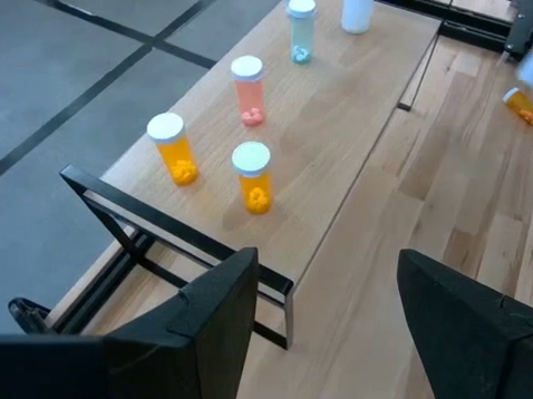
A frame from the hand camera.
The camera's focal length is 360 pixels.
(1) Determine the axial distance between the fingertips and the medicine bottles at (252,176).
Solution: 14.6 centimeters
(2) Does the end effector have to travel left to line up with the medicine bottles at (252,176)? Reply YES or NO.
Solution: YES
